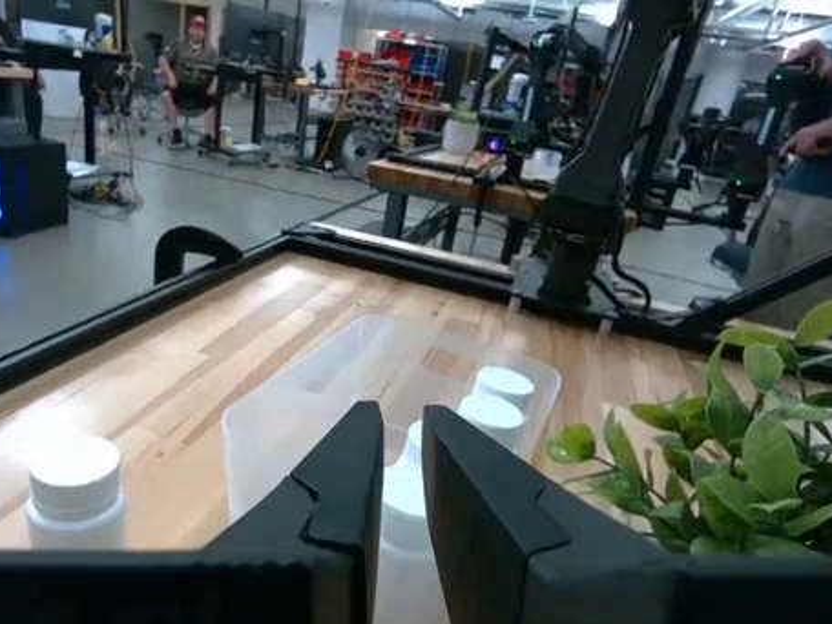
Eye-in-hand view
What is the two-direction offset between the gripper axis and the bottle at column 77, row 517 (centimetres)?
Left 12.5 centimetres, then down 9.9 centimetres.
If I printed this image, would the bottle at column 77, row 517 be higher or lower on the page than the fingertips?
Lower.
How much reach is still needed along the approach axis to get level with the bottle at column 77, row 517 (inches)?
4.1 inches.
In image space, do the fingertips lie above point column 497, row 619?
Yes.
